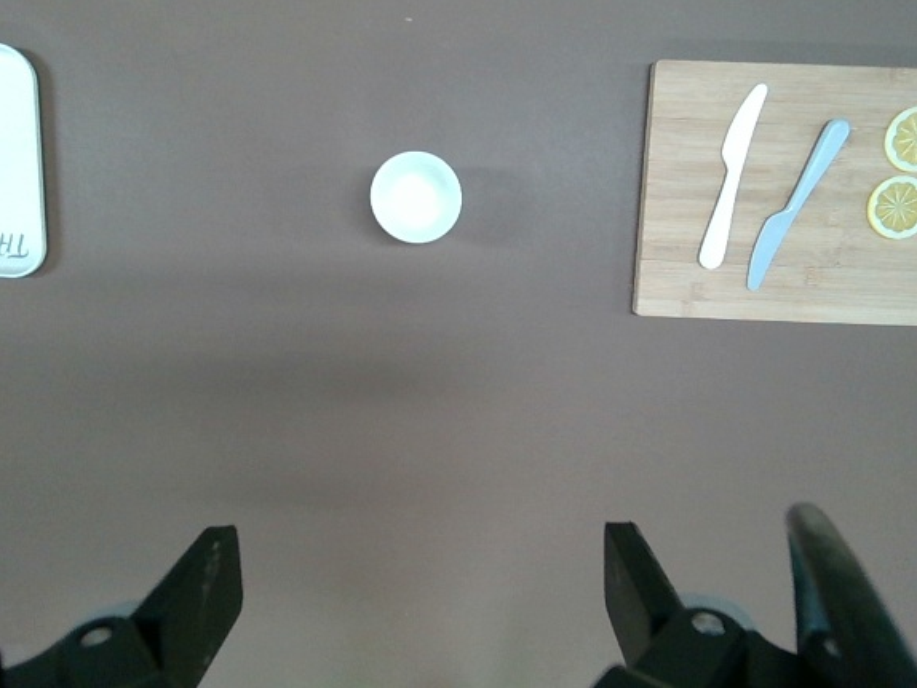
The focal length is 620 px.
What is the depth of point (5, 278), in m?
0.617
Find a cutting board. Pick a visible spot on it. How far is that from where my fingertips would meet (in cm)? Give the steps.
Where the fingertips would meet: at (421, 532), depth ≈ 16.4 cm
Cutting board: at (836, 273), depth ≈ 58.9 cm
Ahead = object depth − fingertip depth = 58.9 − 16.4 = 42.5 cm
Right of the fingertips ≈ 37.0 cm
Down from the fingertips ≈ -9.2 cm
Total distance = √(ahead² + right² + down²) = √(42.5² + 37.0² + (-9.2)²) = 57.1 cm
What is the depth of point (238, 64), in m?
0.578
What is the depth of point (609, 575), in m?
0.142
